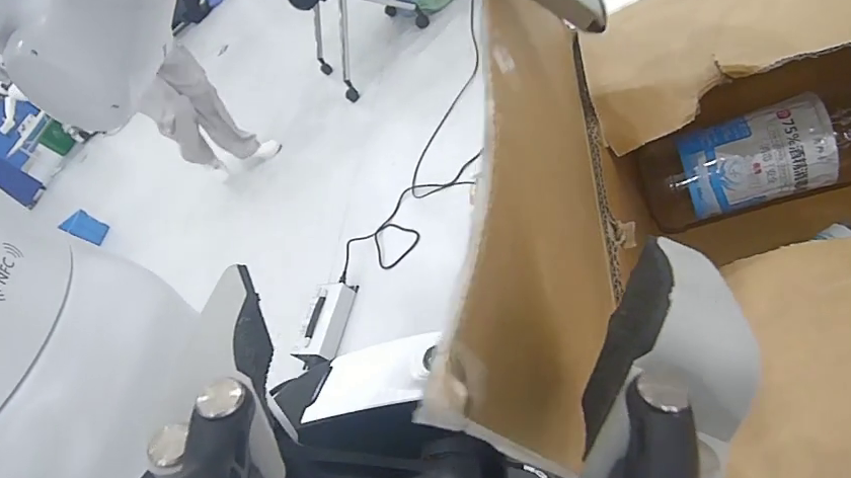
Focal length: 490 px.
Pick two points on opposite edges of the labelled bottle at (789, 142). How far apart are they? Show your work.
True size: about 6.1 cm
Opposite edges: (778, 104), (803, 191)
Size in the image = sqrt((803 - 778)^2 + (191 - 104)^2) = 91 px
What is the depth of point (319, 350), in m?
1.436
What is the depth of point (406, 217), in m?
1.615
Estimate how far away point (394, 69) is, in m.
2.176
